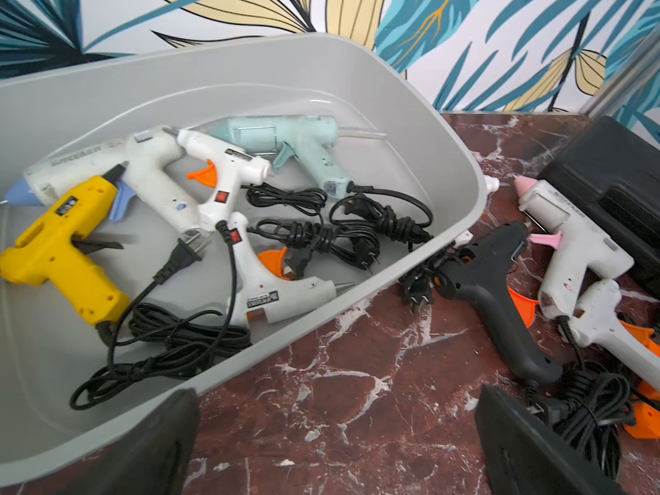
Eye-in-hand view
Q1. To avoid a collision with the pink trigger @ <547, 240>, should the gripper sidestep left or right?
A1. Left.

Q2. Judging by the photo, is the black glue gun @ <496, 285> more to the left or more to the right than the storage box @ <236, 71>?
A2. Right.

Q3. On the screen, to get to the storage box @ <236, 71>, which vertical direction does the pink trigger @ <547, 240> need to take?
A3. Up.

